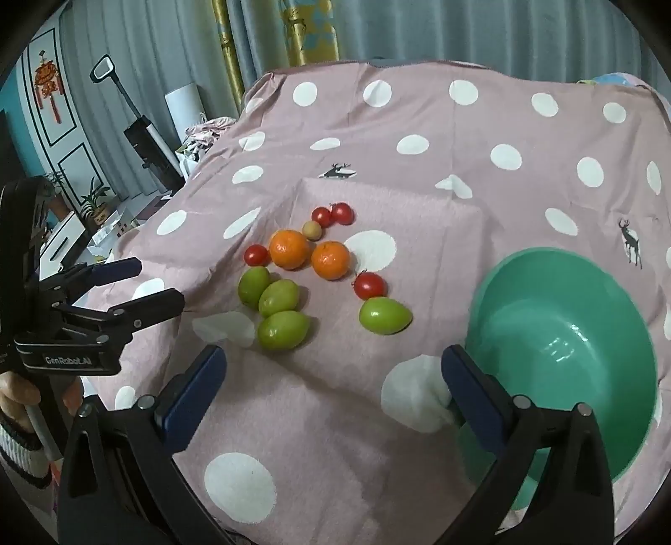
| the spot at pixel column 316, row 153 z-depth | 0.515 meters |
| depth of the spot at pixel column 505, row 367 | 0.180 meters |
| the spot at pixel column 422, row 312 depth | 0.226 meters |
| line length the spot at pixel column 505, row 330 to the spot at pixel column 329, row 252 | 0.192 meters |
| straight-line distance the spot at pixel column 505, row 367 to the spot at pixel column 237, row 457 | 0.241 meters |
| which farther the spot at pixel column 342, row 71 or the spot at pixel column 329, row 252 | the spot at pixel column 342, row 71 |
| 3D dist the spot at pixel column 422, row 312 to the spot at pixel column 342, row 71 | 0.585 meters |
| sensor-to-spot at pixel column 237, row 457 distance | 0.160 meters |
